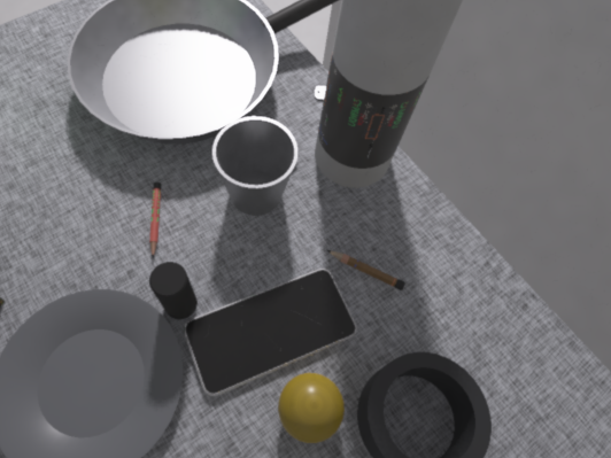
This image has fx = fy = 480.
Q1. Is the separation between the pencil at x=369, y=270 and the camera under 100 cm?
A1. Yes

Q2. Find the depth of the cup at x=255, y=162.
A2. 53 cm

Q3. The ball at x=310, y=408 — depth?
A3. 39 cm

Q4. If I'm looking through this camera, how far away is pixel x=284, y=203?
A4. 53 cm

